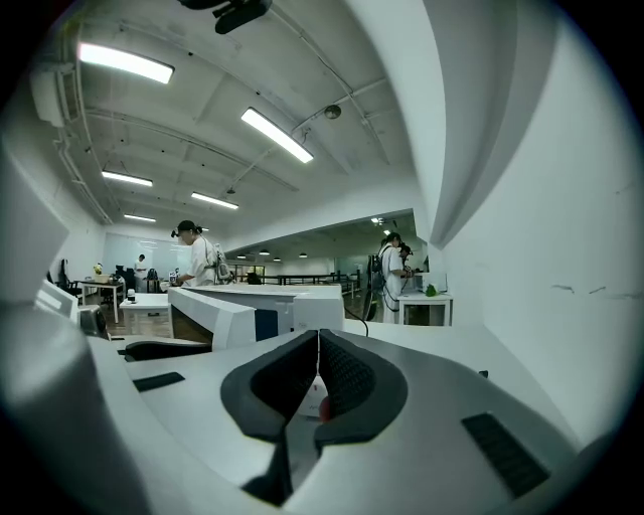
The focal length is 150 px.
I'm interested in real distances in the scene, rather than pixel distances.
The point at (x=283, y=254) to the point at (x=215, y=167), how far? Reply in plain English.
The actual distance between the point at (x=283, y=254) and the point at (x=215, y=167) is close to 3.53 meters.
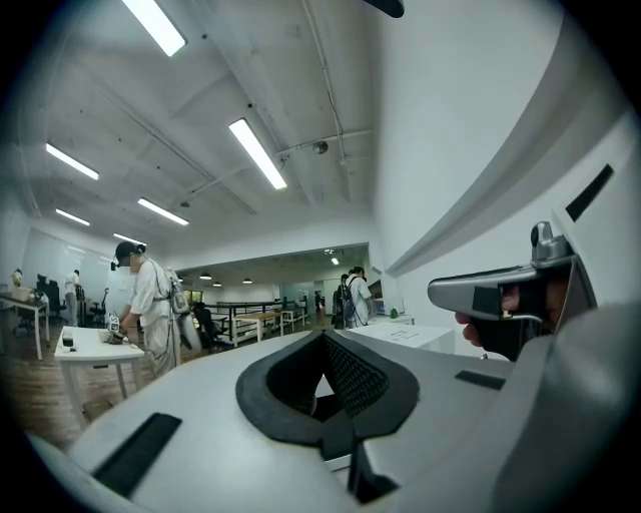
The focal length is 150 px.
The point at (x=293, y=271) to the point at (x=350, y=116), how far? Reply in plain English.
The actual distance between the point at (x=293, y=271) and the point at (x=350, y=116) is close to 4.05 meters.
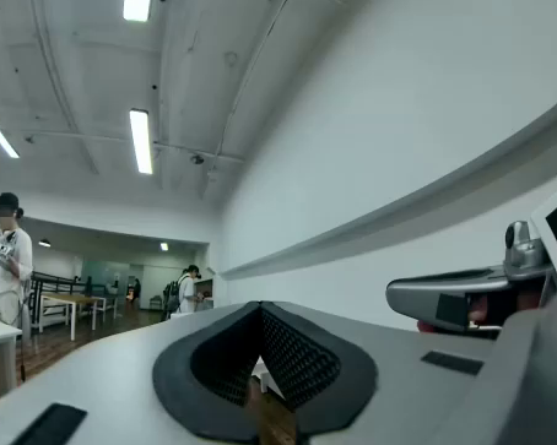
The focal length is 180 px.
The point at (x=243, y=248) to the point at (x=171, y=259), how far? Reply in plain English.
The actual distance between the point at (x=243, y=248) and the point at (x=171, y=259) is close to 4.16 meters.
